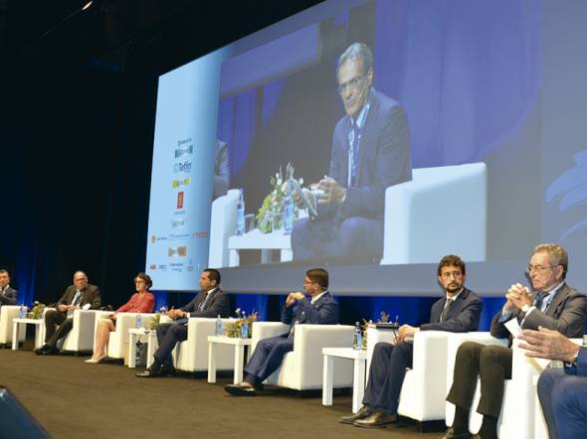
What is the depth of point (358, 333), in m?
4.82
